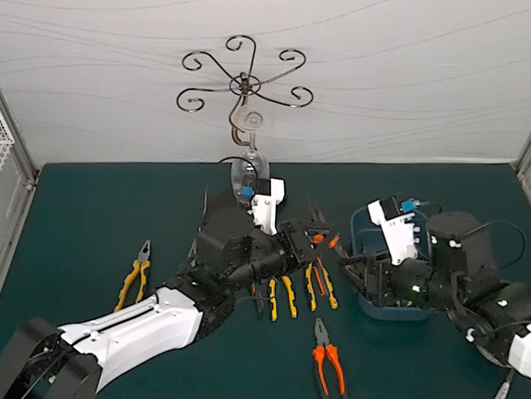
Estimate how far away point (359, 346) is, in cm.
94.1
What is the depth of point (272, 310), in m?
0.99
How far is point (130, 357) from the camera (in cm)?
54.3
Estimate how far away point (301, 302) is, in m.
1.01
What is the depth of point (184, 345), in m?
0.63
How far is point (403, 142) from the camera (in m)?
1.23
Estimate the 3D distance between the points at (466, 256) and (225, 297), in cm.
29.6
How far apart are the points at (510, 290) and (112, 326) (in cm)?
45.6
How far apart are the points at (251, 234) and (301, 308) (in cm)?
39.0
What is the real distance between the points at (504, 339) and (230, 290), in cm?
32.7
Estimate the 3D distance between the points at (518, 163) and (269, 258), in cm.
84.5
